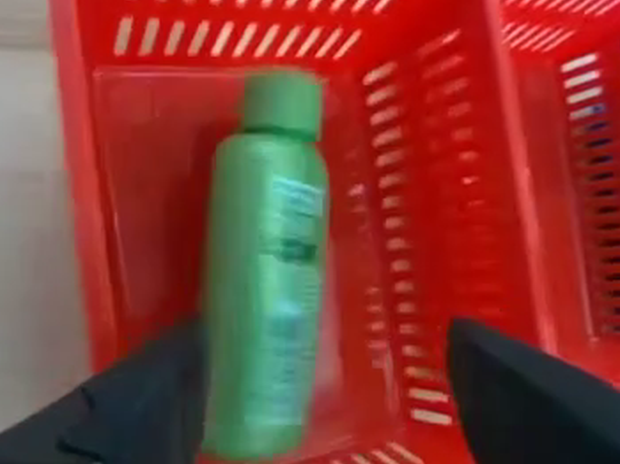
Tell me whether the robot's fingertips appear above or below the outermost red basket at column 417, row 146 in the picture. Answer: In the picture, the robot's fingertips are below the outermost red basket at column 417, row 146.
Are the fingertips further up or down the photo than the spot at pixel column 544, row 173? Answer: In the photo, the fingertips appear further down.
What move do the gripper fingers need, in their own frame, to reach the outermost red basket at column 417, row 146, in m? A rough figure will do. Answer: 0.03 meters to the right, 0.02 meters up and 0.08 meters forward, relative to the hand.
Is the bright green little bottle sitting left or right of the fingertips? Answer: Left, that's it.
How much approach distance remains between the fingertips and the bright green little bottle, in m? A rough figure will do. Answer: Roughly 0.04 meters.
